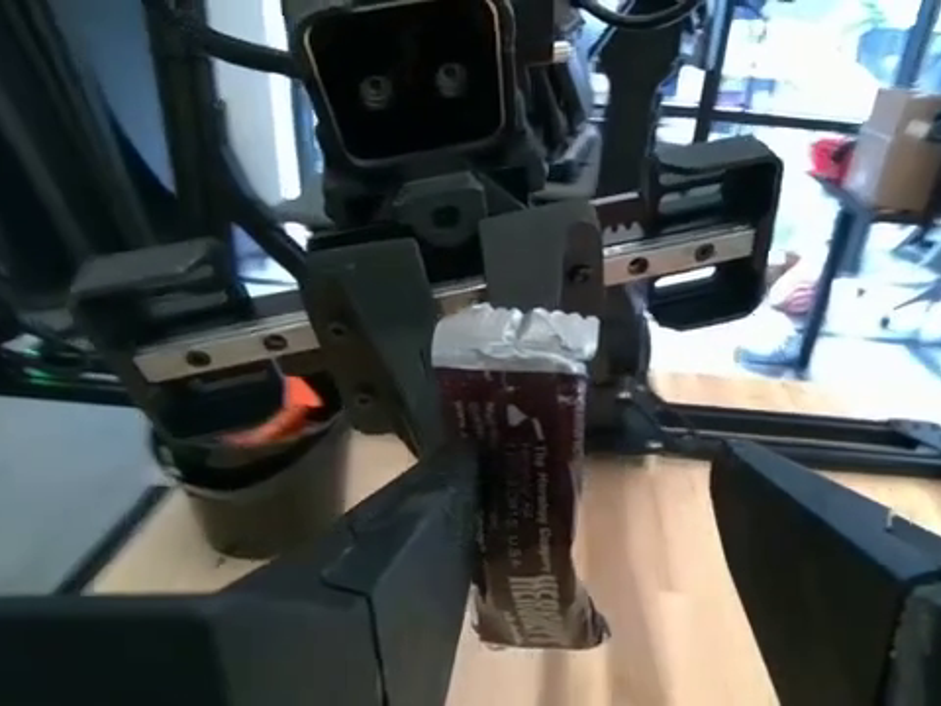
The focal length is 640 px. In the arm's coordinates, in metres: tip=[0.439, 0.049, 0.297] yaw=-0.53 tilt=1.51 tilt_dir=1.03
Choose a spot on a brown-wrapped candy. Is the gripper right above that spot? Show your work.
Brown-wrapped candy: pixel (514, 353)
Spot straight below the gripper: (584, 609)
Gap right in the picture: about -0.017 m
Gap up in the picture: about -0.002 m
Picture right, in the arm's axes = (cos(yaw), sin(yaw)) = (cos(-0.53), sin(-0.53)) = (0.863, -0.506)
Picture up, in the arm's axes = (-sin(yaw), cos(yaw)) = (0.506, 0.863)
Move = gap right * picture right + gap up * picture up = -0.017 * (0.863, -0.506) + (-0.002) * (0.506, 0.863) = (-0.016, 0.007) m
New position = tip + move = (0.439, 0.049) + (-0.016, 0.007) = (0.423, 0.056) m
Distance to move = sqrt((-0.016)^2 + 0.007^2) = 0.017 m
Lined up (within 0.02 m)? 0.017 < 0.02, so yes
